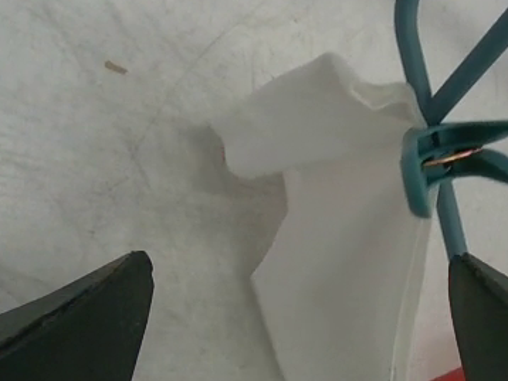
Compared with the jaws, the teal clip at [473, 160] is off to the right.
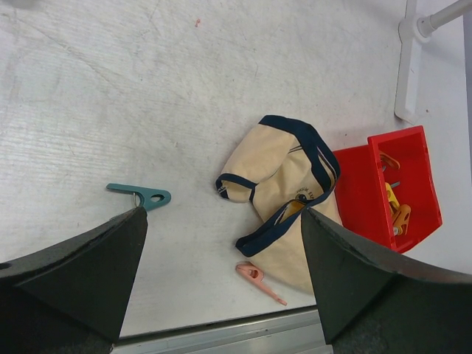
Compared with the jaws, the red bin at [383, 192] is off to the right.
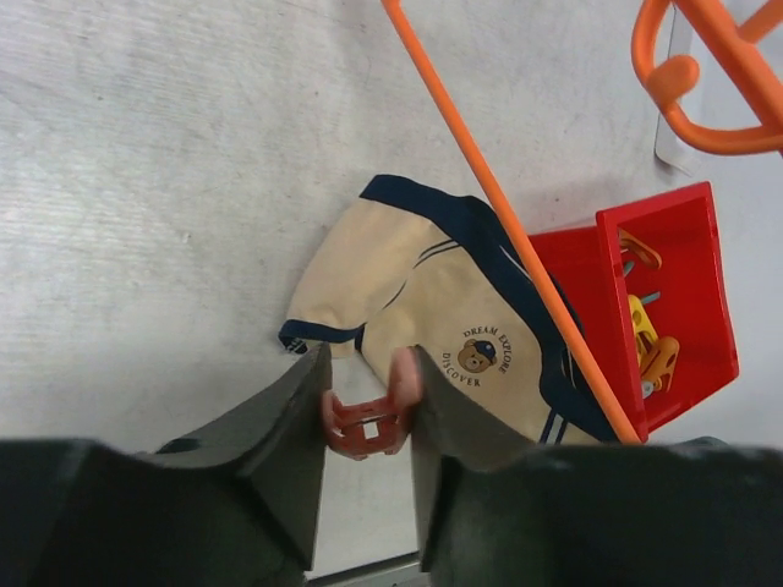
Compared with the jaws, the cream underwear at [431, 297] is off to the right.
